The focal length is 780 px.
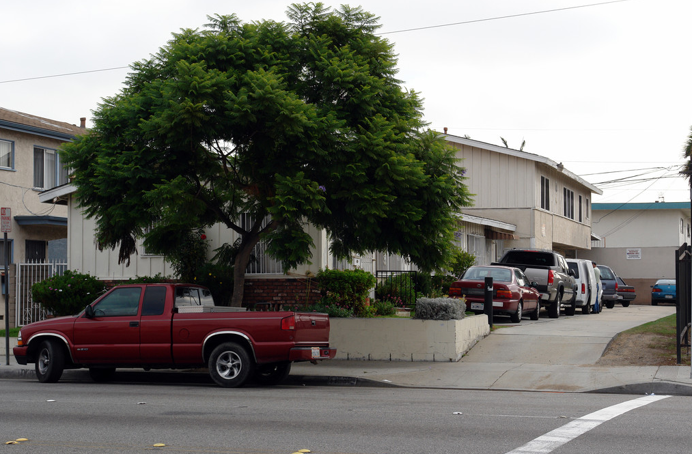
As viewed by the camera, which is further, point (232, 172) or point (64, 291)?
point (64, 291)

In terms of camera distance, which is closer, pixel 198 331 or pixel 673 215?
pixel 198 331

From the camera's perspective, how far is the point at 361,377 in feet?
44.3

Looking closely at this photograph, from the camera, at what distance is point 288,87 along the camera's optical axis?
13980 millimetres

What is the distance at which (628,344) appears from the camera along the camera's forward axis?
1606 cm

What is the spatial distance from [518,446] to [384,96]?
26.6 ft

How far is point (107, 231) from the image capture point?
1425cm

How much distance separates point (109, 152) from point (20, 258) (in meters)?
14.9

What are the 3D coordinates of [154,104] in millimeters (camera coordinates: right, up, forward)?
(-3225, 2055, 13221)

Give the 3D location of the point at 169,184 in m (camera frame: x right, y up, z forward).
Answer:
(-2.84, 0.68, 12.64)

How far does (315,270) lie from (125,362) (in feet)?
17.5

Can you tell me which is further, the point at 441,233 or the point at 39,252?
the point at 39,252

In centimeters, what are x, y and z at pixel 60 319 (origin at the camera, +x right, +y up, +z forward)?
(-492, -159, 1354)

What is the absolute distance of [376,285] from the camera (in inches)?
776

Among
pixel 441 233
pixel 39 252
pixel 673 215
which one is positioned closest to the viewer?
pixel 441 233

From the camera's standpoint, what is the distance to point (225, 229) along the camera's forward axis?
719 inches

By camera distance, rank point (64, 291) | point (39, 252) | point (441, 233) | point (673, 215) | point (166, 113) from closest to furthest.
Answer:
1. point (166, 113)
2. point (441, 233)
3. point (64, 291)
4. point (39, 252)
5. point (673, 215)

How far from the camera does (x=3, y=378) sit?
49.9ft

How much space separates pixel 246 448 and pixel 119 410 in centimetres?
324

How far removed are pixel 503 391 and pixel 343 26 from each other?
6996 millimetres

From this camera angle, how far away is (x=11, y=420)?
30.1 feet

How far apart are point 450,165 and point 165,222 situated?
17.2ft

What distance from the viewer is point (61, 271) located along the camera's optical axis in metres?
20.9
